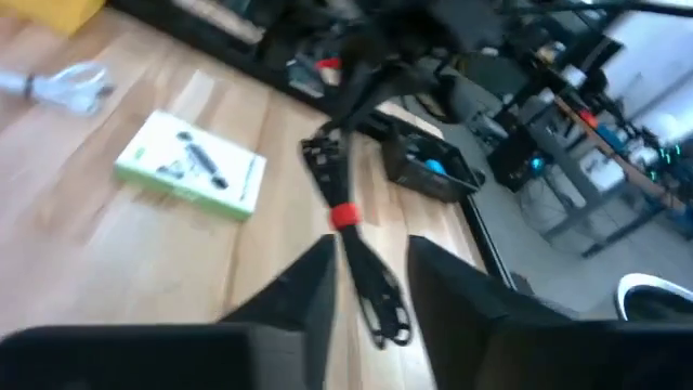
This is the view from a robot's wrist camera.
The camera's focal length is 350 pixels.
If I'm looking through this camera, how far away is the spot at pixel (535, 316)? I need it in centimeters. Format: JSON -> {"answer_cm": 6.1}
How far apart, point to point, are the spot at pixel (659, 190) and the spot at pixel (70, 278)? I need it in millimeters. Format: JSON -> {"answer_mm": 3557}
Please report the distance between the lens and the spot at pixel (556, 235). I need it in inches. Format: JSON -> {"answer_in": 118.7}
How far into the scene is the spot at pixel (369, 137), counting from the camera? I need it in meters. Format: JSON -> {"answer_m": 0.579}
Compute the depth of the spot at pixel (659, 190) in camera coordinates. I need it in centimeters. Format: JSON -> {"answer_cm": 266.6}
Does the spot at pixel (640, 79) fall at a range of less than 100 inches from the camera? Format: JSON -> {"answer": false}
